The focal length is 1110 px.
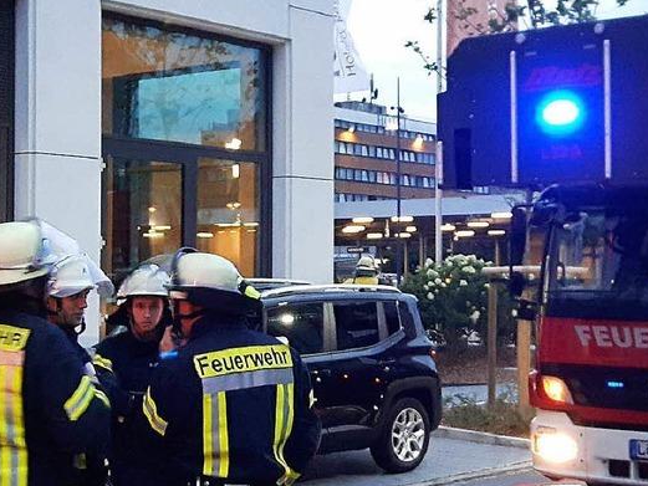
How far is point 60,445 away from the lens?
3678 mm

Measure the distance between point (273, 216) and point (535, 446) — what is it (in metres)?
6.95

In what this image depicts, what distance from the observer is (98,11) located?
11986 millimetres

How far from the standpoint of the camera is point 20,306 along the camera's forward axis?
3.80m

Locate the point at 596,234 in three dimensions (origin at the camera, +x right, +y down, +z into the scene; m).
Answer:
(2.00, -0.06, 8.12)

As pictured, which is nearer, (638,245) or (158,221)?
(638,245)

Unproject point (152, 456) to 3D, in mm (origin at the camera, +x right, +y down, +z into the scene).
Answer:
(-659, 821, 4293)

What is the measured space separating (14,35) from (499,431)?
6.89m

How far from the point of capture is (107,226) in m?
12.7

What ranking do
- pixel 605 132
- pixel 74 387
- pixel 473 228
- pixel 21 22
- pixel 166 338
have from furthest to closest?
1. pixel 473 228
2. pixel 21 22
3. pixel 605 132
4. pixel 166 338
5. pixel 74 387

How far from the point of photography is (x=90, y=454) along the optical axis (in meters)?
3.89

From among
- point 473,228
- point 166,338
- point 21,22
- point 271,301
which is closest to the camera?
point 166,338

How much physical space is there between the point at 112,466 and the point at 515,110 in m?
4.21

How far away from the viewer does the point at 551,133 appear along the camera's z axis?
24.2 ft

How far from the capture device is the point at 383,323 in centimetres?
1046

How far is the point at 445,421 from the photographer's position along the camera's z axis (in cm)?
1335

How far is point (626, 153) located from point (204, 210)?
25.4 ft

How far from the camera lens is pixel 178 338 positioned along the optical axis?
495 centimetres

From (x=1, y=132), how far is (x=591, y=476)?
6.96m

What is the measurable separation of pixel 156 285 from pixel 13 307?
1917 millimetres

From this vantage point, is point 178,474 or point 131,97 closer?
point 178,474

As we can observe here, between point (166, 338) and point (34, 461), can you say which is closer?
point (34, 461)

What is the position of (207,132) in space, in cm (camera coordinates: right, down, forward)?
(-145, -137, 1382)
